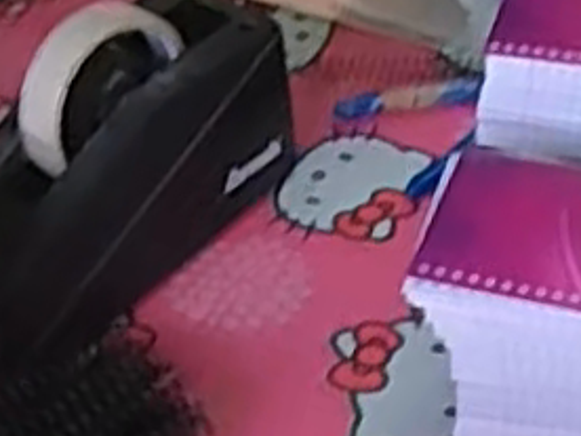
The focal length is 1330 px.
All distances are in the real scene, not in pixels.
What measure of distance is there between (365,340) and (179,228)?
0.109 metres

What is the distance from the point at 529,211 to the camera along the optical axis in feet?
1.674

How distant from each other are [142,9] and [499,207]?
0.740 feet

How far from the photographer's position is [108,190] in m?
0.611

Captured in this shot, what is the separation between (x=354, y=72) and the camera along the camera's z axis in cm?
78.0

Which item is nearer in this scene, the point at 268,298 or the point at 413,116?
the point at 268,298

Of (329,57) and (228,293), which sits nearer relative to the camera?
(228,293)

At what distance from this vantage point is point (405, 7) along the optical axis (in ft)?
3.502

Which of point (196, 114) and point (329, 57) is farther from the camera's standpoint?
point (329, 57)

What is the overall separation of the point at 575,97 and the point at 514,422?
0.143m

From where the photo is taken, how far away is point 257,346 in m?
0.616

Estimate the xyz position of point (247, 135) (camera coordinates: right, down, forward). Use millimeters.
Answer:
(-21, -40, 661)

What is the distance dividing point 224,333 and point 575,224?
0.192 m

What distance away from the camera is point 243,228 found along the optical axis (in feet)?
2.245

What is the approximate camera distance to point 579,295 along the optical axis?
1.559ft

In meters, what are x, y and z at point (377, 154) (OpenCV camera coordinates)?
(0.047, -0.034, 0.721)

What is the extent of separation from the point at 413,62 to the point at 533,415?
32.6 centimetres

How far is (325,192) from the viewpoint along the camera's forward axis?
69.8 cm

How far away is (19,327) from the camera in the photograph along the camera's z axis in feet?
1.950

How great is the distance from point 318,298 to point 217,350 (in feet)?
0.186

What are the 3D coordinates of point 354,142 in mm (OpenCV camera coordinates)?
(35, -41, 729)
